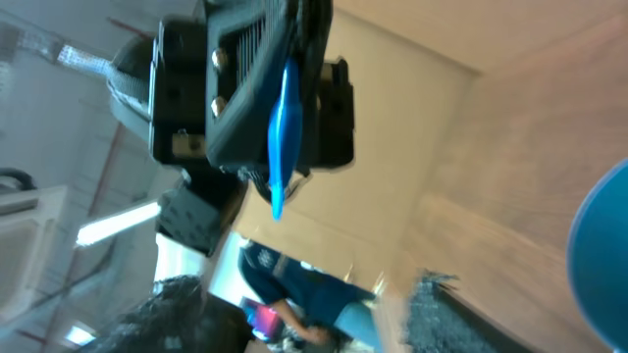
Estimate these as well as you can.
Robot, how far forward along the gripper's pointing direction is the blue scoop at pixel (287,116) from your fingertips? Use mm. That'd be 40 millimetres.
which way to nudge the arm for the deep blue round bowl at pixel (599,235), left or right Right, I think.
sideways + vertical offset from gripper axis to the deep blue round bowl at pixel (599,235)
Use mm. You'd move 261 millimetres right and 98 millimetres down.
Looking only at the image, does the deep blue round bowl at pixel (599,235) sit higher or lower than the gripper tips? In the image, the deep blue round bowl at pixel (599,235) appears higher than the gripper tips.
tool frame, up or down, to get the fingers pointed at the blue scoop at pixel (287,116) Shift up.
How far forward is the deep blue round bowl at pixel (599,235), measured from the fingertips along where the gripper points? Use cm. 17 centimetres forward.
